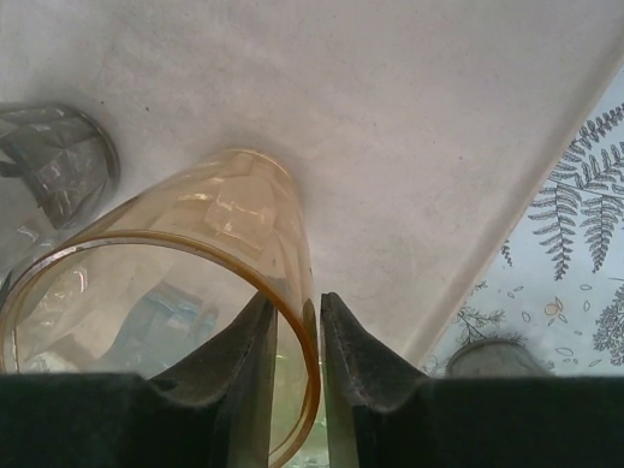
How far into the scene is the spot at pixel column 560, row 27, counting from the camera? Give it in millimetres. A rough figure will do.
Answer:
roughly 211 mm
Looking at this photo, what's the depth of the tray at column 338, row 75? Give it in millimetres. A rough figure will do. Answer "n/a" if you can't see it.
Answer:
roughly 221 mm
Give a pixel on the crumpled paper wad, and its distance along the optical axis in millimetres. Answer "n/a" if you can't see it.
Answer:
n/a
